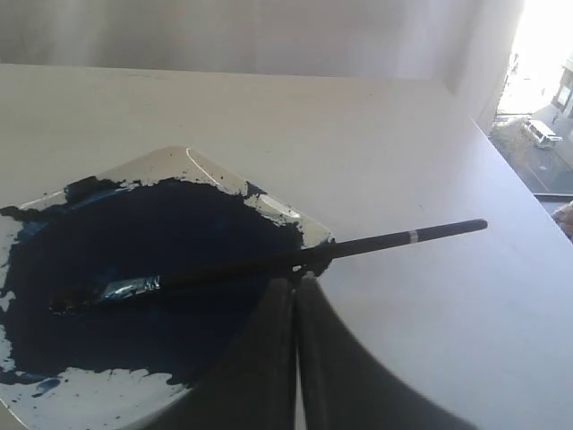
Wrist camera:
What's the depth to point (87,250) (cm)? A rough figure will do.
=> 35 centimetres
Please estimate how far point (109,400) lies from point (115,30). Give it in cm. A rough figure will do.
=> 66 centimetres
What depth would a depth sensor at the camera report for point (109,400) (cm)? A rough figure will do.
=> 26 centimetres
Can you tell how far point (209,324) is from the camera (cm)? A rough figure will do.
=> 30 centimetres
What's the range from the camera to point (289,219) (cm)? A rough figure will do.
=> 38 centimetres
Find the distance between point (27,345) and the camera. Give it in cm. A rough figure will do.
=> 28 centimetres
